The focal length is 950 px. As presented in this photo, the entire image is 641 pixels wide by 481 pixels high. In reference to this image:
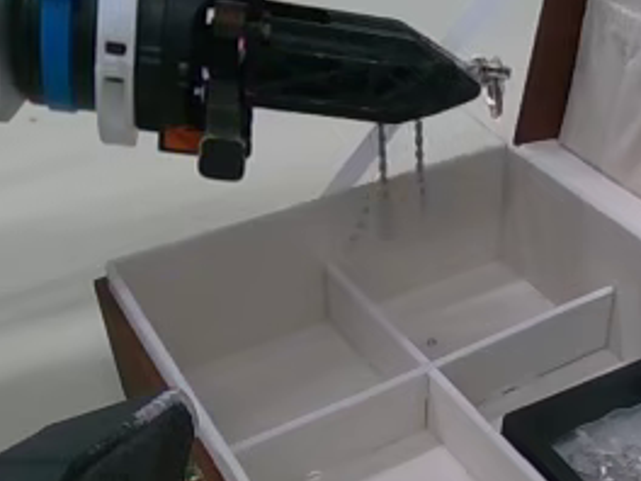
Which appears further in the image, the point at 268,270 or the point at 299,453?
the point at 268,270

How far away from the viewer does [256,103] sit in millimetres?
302

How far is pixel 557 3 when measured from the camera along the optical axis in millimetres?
355

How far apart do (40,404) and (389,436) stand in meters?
0.131

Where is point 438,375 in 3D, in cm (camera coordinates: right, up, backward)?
(3.8, -4.4, -30.1)

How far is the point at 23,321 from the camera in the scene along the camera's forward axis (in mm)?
395

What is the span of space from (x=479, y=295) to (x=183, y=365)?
117 millimetres

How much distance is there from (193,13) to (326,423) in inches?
5.00

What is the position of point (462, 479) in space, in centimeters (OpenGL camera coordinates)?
(4.4, -7.6, -29.1)

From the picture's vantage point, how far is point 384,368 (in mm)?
331

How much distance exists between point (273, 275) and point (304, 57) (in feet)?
0.274

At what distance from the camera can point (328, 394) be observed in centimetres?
33.3

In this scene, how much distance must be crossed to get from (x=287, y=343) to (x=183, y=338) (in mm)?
38

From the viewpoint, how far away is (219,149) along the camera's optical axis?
30.3 centimetres

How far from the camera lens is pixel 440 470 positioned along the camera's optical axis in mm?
296

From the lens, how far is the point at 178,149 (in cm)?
31.4

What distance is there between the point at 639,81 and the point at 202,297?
0.172 m

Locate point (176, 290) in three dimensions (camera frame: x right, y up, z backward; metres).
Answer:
(-0.049, -0.018, -0.331)

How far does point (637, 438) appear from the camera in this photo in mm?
286
